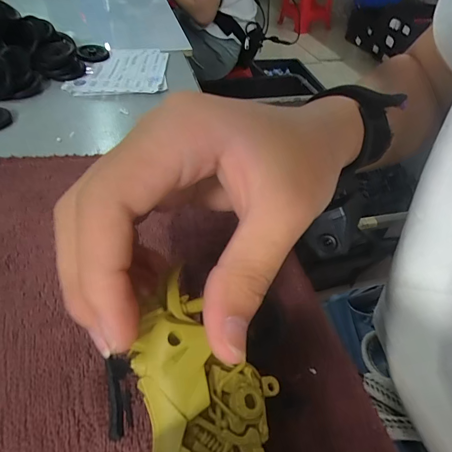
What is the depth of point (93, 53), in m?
0.417
